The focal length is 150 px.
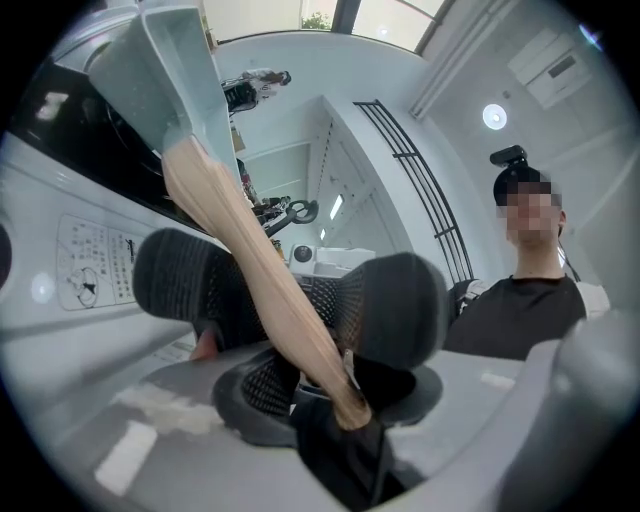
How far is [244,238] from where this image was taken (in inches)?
3.04

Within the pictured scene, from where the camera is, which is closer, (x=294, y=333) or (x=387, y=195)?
(x=294, y=333)

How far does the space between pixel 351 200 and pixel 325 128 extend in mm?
1740

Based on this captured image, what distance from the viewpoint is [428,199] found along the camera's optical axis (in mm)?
2127

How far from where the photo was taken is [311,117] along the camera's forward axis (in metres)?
2.432

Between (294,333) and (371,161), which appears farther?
(371,161)

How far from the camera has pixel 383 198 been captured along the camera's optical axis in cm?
218.7

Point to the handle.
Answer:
(240, 241)

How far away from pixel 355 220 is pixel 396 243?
128.4 cm

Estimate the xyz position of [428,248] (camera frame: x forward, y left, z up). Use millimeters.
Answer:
(2010, -1608, 126)

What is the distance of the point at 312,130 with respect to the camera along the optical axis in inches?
109.68

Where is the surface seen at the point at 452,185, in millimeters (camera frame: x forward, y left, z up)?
(2177, -2471, 1357)

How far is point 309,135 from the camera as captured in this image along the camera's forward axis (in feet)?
9.541

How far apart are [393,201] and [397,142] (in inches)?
52.50

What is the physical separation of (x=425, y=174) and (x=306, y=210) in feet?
8.560

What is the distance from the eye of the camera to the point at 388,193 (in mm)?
2030

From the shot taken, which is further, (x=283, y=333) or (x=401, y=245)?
(x=401, y=245)

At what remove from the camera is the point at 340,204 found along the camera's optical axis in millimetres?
3590
